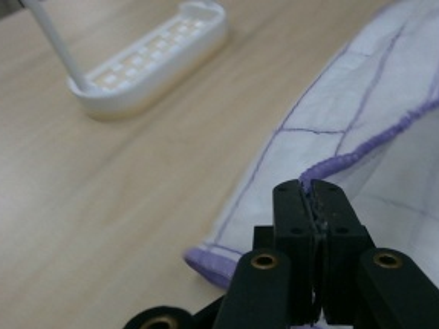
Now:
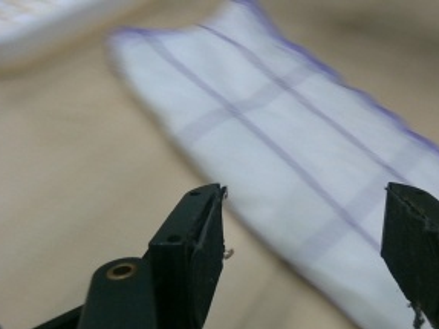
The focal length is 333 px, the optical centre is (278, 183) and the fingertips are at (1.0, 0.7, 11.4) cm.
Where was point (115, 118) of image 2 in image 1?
[217, 131]
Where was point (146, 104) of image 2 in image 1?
[239, 116]
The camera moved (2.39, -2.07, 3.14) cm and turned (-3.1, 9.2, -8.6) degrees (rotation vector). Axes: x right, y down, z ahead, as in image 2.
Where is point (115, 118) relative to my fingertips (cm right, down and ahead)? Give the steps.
In image 1: (217, 131)
Lens distortion: small
Without the rotation = (217, 131) rotated by (3.1, -9.2, 8.6) degrees = (169, 97)
Disparity in x = 169 - 115 = 54 px
Pixels from centre = 169 - 278 = -109 px
Depth = (focal length × move right - pixels from centre × move ahead) / disparity = (333 × 2.39 - (-109) × 3.14) / 54 = (795.87 - (-342.26)) / 54 = 1138.13 / 54 = 21.1 cm
Right of the camera = (x - centre x) × depth / focal length = (115 - 278) × 21.1 / 333 = -10.3 cm
Down from the camera = (y - centre y) × depth / focal length = (118 - 183) × 21.1 / 333 = -4.1 cm
From the fingertips = (right, down, depth) - fingertips = (-10.3, -4.1, 21.1) - (1.0, 0.7, 11.4) = (-11.3, -4.8, 9.7) cm
Between the fingers? no
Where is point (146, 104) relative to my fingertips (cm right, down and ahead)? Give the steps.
In image 1: (239, 116)
Lens distortion: small
Without the rotation = (239, 116) rotated by (3.1, -9.2, 8.6) degrees = (195, 85)
Disparity in x = 195 - 146 = 49 px
Pixels from centre = 195 - 278 = -83 px
Depth = (focal length × move right - pixels from centre × move ahead) / disparity = (333 × 2.39 - (-83) × 3.14) / 49 = (795.87 - (-260.62)) / 49 = 1056.49 / 49 = 21.6 cm
Right of the camera = (x - centre x) × depth / focal length = (146 - 278) × 21.6 / 333 = -8.6 cm
Down from the camera = (y - centre y) × depth / focal length = (104 - 183) × 21.6 / 333 = -5.1 cm
From the fingertips = (right, down, depth) - fingertips = (-8.6, -5.1, 21.6) - (1.0, 0.7, 11.4) = (-9.6, -5.8, 10.2) cm
Between the fingers? no
